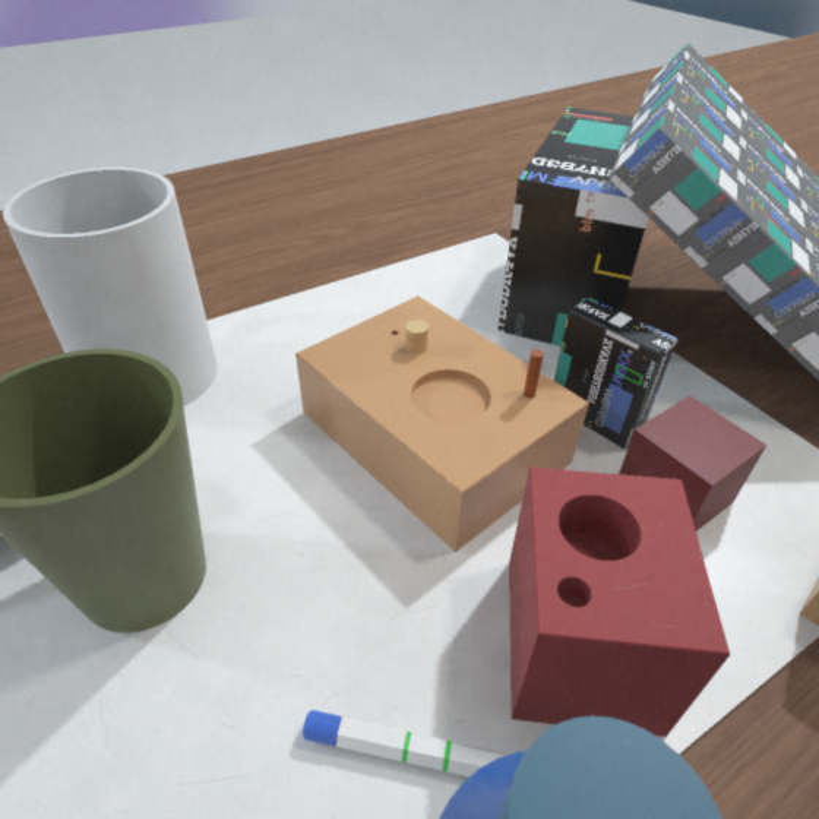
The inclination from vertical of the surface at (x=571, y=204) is 0 deg.
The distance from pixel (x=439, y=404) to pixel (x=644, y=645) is 6.0 in.
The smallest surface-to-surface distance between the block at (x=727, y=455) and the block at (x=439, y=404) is 1.0 in.
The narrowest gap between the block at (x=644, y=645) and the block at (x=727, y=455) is 1.3 in.
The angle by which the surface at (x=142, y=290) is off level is 90 deg.
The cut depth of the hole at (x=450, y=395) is 0.2 in.
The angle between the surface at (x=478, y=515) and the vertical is 0 deg.
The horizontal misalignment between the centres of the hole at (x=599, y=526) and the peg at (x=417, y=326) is 5.8 in.
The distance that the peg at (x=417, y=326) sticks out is 0.5 in.
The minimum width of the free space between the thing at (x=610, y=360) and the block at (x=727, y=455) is 0.5 in.
